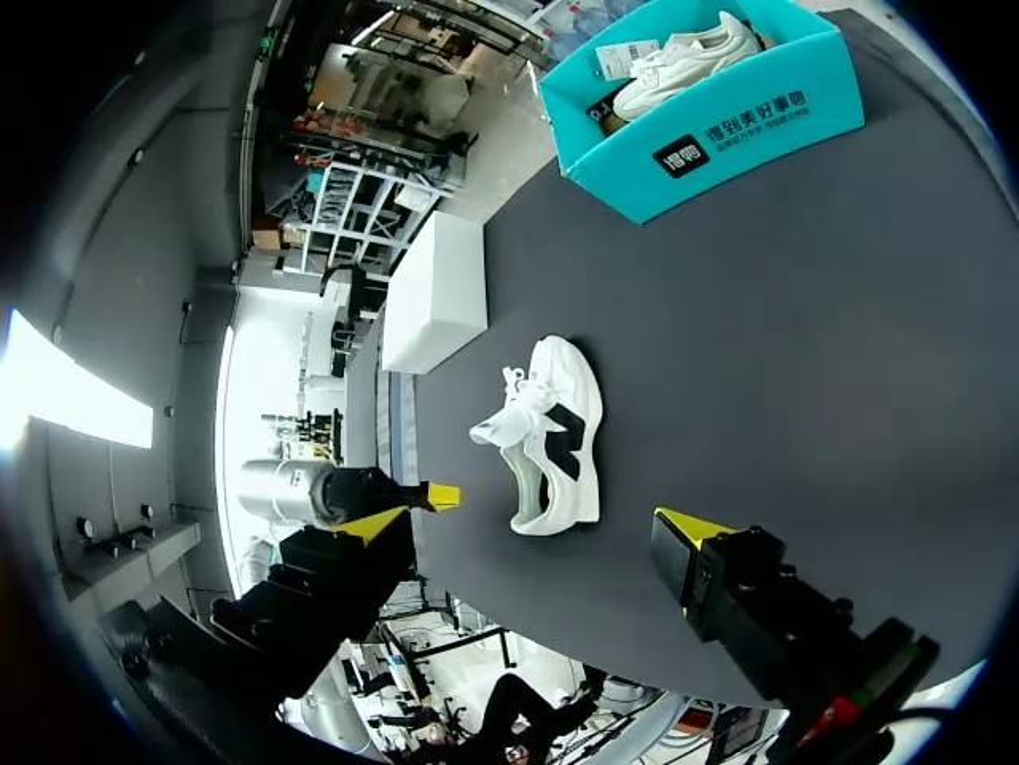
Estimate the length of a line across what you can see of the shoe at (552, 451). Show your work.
Real size ≈ 23.9 cm
Edges: (517, 371), (584, 522)
Size in the image = √((584 − 517)² + (522 − 371)²) = 165 px
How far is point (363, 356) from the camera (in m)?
1.949
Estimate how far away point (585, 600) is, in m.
0.462
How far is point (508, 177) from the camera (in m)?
2.259
